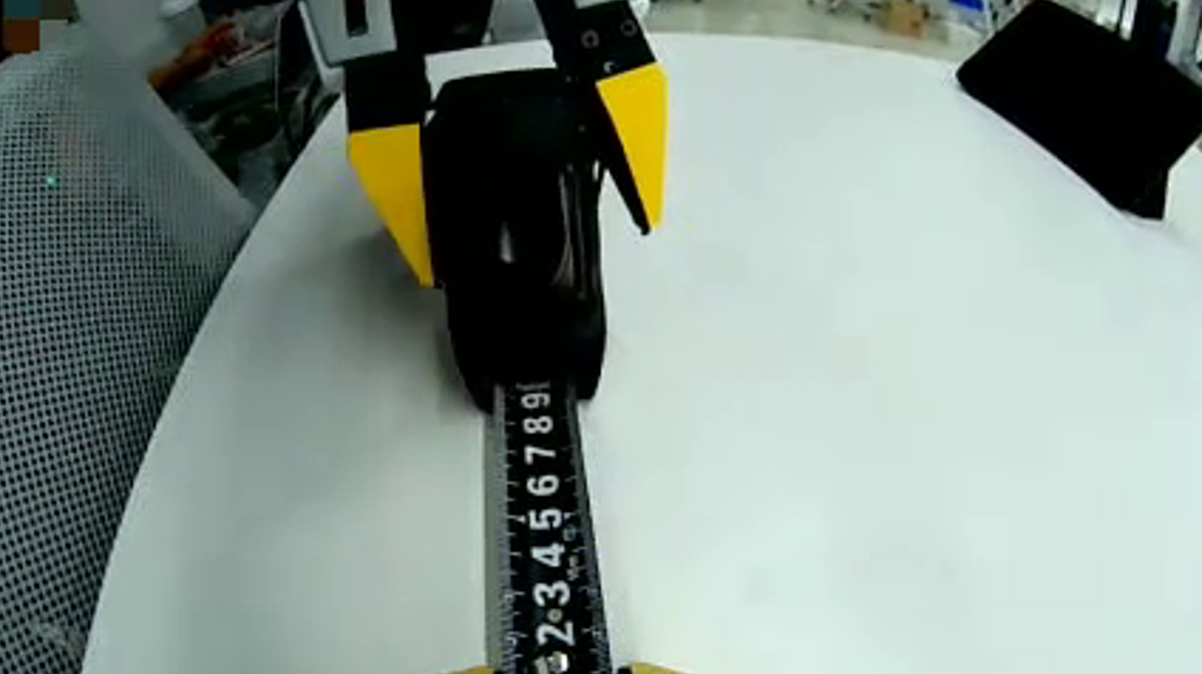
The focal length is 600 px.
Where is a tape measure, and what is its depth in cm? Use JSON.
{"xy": [551, 604], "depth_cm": 12.8}
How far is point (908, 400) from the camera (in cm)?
17.7
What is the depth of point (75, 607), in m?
0.15
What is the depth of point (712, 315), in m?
0.21
